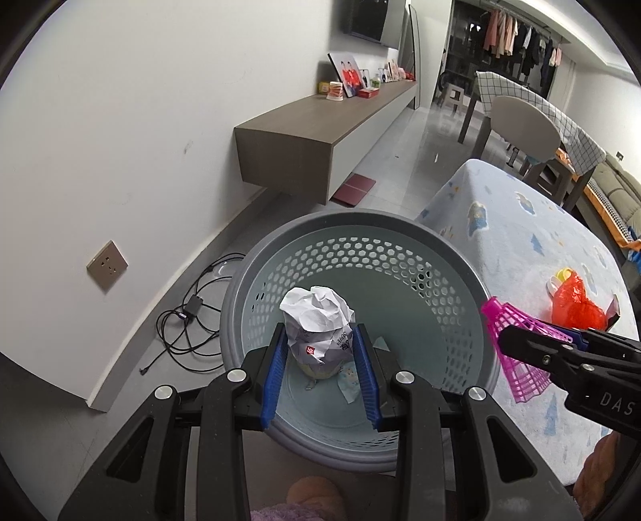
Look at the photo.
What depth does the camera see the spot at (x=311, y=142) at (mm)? Approximately 576 millimetres
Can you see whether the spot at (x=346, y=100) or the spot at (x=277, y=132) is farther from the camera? The spot at (x=346, y=100)
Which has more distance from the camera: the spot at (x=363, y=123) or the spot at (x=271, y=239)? The spot at (x=363, y=123)
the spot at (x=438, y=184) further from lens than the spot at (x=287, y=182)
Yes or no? Yes
